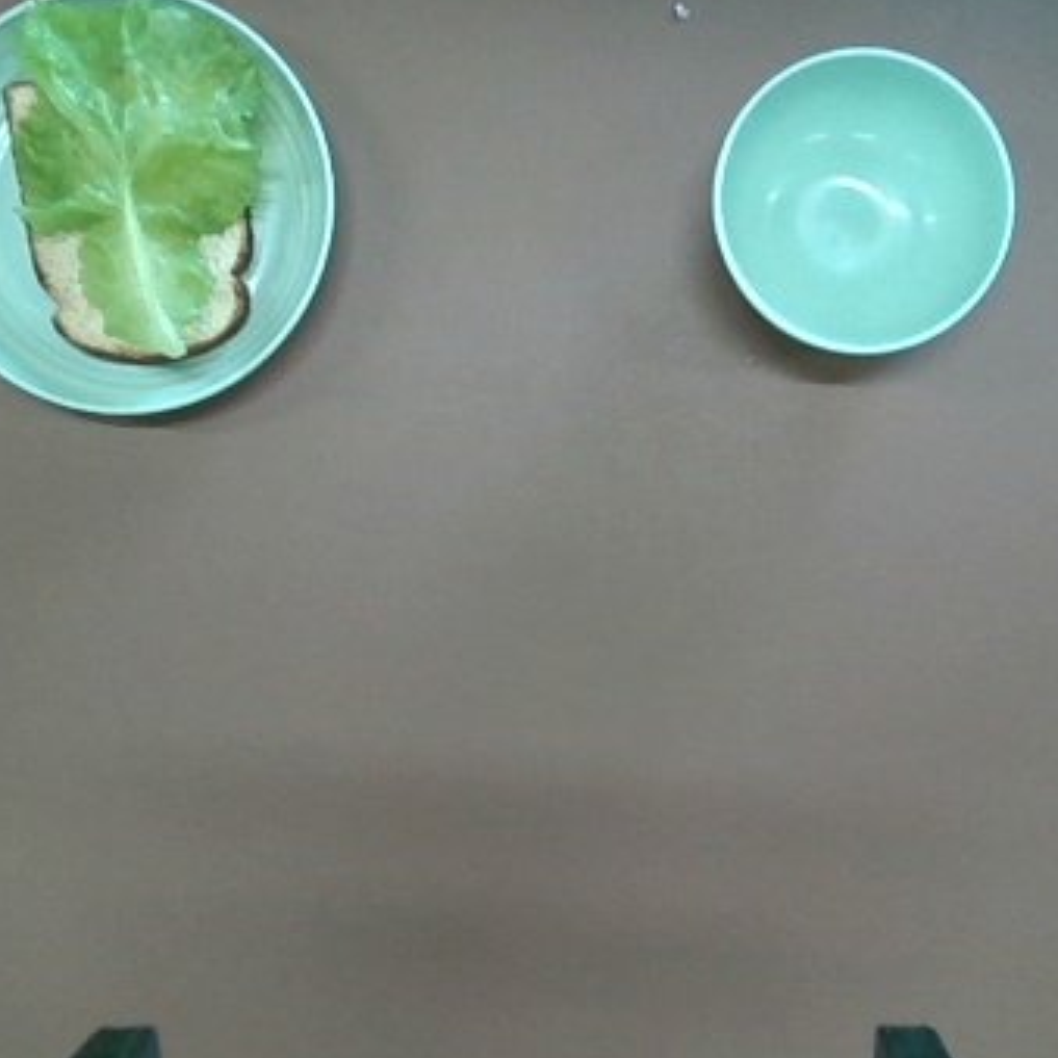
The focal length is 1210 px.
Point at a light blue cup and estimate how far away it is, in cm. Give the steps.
Position in the image: (859, 185)
Edge pixels: (757, 94), (971, 308)
Size in pixels = sqrt((971 - 757)**2 + (308 - 94)**2) = 303 px
Physical size ~ 13.7 cm
Depth = focal length * physical size / size in pixels = 1210 * 13.7 / 303 = 54.7 cm
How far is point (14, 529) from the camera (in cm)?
59.1
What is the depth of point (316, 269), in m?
0.568
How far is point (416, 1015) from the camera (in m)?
0.604
